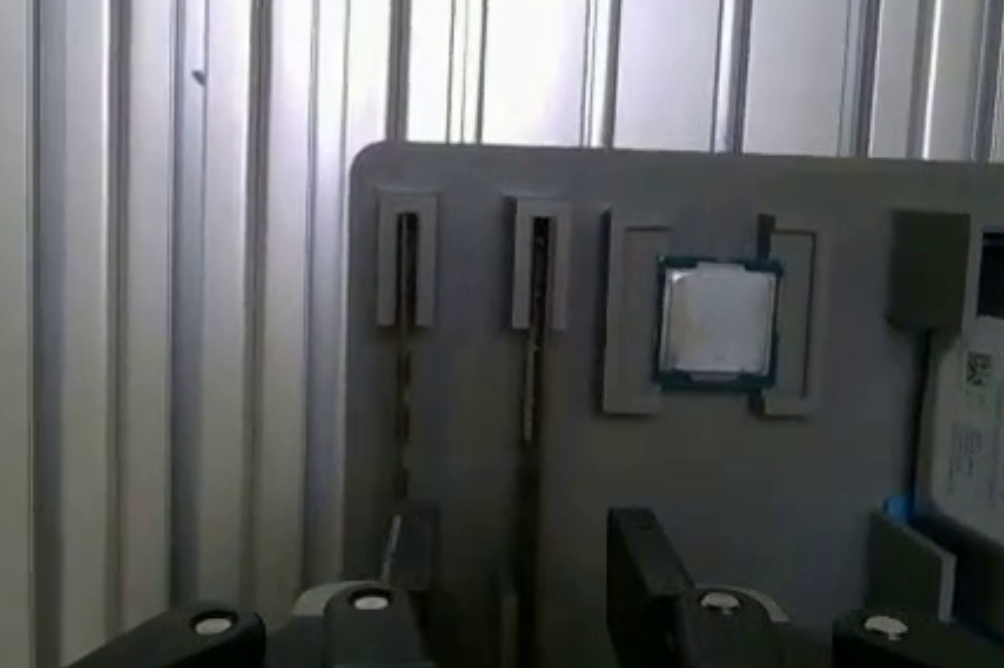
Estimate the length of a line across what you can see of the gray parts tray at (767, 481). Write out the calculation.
Real size ≈ 17.1 cm
Edges: (346, 454), (907, 474)
Apparent size = √((907 - 346)² + (474 - 454)²) = 561 px
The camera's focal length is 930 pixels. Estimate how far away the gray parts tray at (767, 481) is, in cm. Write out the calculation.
Distance from the camera = focal length · real size / apparent size = 930 · 17.1 / 561 = 28.3 cm
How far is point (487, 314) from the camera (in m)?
0.267
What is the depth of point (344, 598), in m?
0.117
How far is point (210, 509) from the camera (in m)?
0.277
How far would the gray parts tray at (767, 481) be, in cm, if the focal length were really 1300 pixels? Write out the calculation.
Distance from the camera = focal length · real size / apparent size = 1300 · 17.1 / 561 = 39.6 cm
